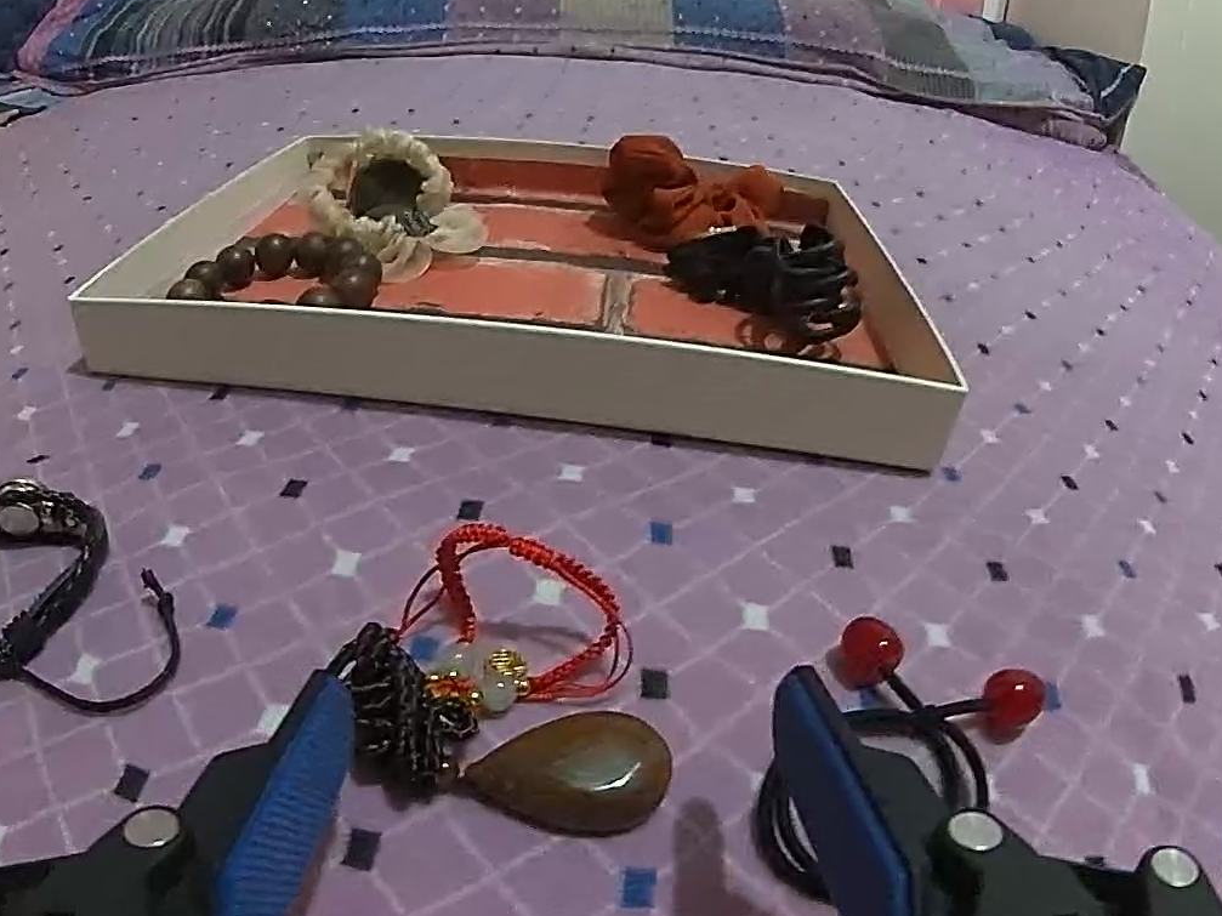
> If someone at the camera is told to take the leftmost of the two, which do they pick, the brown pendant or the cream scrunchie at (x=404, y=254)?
The cream scrunchie.
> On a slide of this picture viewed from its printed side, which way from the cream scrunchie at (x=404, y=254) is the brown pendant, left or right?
Right.
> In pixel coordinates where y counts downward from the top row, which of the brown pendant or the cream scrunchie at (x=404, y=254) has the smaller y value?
The cream scrunchie.
